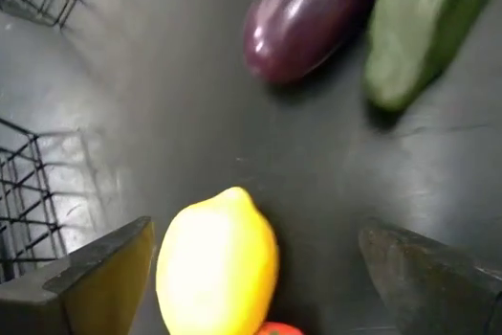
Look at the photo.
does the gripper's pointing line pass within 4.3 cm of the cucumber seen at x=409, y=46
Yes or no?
no
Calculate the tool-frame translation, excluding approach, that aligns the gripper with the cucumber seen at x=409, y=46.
right by 6 cm and up by 6 cm
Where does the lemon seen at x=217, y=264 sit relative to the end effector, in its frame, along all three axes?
left by 2 cm, down by 2 cm and forward by 0 cm
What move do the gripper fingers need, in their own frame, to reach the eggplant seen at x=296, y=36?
right by 2 cm, up by 7 cm and forward by 5 cm
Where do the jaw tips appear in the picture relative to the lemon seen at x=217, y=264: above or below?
above
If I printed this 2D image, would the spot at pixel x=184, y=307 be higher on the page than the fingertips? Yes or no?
no
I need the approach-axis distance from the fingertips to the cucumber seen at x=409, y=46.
about 3 cm
